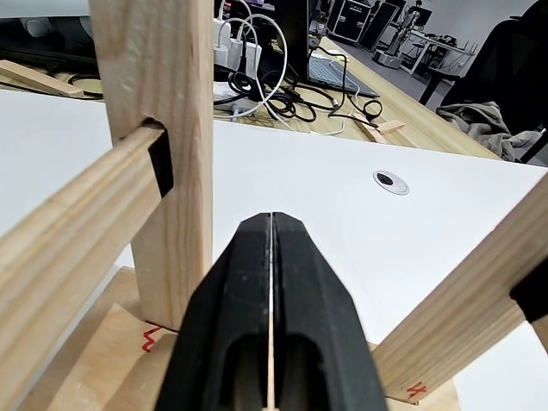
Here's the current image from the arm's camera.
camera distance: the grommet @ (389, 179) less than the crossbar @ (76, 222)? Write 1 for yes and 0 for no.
0
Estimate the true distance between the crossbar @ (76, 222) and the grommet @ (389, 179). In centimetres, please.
About 42.7cm apart.
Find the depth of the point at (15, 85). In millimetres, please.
I'd say 333mm.
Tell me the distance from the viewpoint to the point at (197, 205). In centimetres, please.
About 10.7cm.
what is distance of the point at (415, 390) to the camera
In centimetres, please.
I'd estimate 14.1cm.
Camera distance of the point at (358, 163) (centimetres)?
Roughly 43.1cm.
